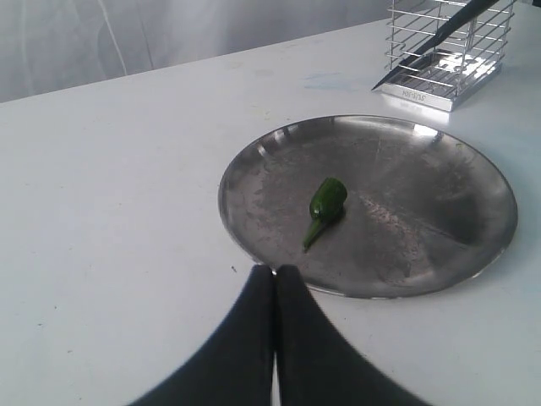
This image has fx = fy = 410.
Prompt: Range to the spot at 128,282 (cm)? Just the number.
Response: 32.4

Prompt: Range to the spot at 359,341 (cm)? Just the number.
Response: 27.1

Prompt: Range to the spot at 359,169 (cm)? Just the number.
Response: 41.8

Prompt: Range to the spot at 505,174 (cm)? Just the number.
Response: 39.9

